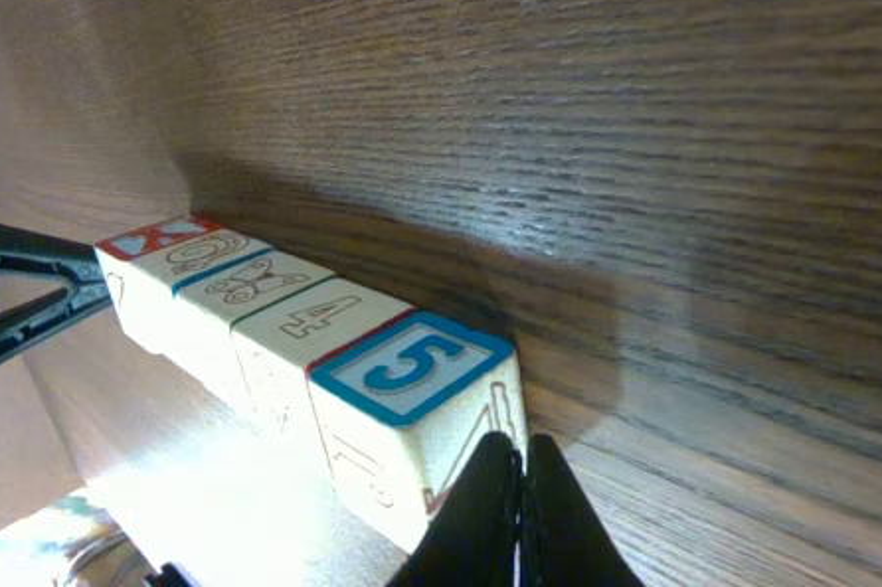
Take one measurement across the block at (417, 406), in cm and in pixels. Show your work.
True span ≈ 4.1 cm
Edge pixels: (337, 483), (492, 336)
Apparent span = √((492 − 337)² + (483 − 336)²) = 214 px
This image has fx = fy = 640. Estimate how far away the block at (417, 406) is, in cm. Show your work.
Distance from the camera = focal length × true span / apparent span = 640 × 4.1 / 214 = 12.3 cm
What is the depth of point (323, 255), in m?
0.165
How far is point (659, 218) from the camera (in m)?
0.093
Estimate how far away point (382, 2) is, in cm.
11.7
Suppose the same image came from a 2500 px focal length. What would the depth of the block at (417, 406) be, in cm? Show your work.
Distance from the camera = focal length × true span / apparent span = 2500 × 4.1 / 214 = 47.9 cm
